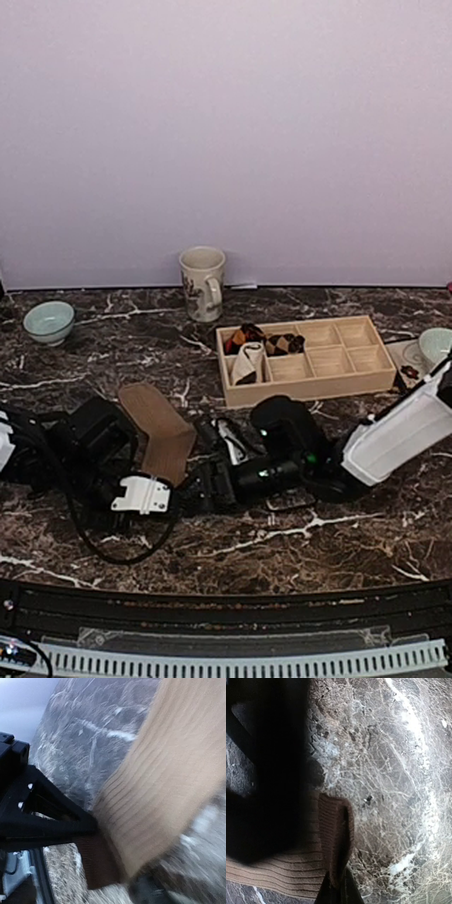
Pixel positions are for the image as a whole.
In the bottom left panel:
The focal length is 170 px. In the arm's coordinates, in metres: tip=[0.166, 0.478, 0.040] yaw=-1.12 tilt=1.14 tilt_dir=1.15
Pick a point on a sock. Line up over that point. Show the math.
Sock: at (177, 772)
Going straight down, the gripper lands at: (126, 877)
Error right in the picture: about 0.048 m
Error up in the picture: about 0.063 m
Picture right, in the arm's axes = (cos(yaw), sin(yaw)) = (cos(-1.12), sin(-1.12)) = (0.436, -0.900)
Picture up, in the arm's axes = (-sin(yaw), cos(yaw)) = (0.900, 0.436)
Move = error right * picture right + error up * picture up = 0.048 * (0.436, -0.900) + 0.063 * (0.900, 0.436) = (0.078, -0.016) m
Target = tip + move = (0.166, 0.478) + (0.078, -0.016) = (0.244, 0.462) m
Distance to move = sqrt(0.078^2 + (-0.016)^2) = 0.080 m
Lined up before moving (within 0.02 m)? 0.080 >= 0.02, so no
